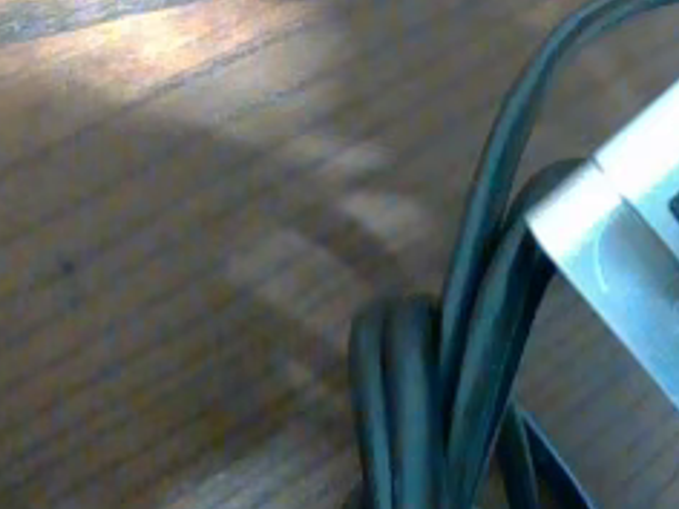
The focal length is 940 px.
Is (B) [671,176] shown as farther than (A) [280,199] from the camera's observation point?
No

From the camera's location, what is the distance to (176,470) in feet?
0.431

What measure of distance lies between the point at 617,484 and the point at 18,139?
0.360ft

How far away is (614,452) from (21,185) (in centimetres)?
10.4

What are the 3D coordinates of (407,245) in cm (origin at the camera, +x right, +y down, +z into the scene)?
(1.1, -0.1, 14.8)

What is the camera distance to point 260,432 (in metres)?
0.136

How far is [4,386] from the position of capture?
0.411 ft

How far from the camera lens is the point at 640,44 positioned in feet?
0.560

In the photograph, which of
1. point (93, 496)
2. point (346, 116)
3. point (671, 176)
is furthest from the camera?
point (346, 116)

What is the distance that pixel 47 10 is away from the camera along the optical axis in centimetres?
13.4

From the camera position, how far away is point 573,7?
0.545ft

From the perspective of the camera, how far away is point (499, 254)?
8.9 centimetres

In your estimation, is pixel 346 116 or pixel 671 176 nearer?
pixel 671 176

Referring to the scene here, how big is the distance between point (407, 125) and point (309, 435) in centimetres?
5.2

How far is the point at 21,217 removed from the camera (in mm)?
129

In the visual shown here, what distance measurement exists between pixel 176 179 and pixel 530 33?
0.223 ft

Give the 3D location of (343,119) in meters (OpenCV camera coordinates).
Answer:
(0.001, -0.021, 0.147)

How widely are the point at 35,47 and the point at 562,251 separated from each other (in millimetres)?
83

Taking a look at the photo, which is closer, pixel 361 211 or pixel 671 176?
pixel 671 176

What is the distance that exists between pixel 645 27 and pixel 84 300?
0.112m

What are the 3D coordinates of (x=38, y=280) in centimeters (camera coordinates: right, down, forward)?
(-4.0, 0.4, 12.9)

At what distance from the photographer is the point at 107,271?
0.433 ft

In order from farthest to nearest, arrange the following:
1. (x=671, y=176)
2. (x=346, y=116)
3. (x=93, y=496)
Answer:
(x=346, y=116)
(x=93, y=496)
(x=671, y=176)
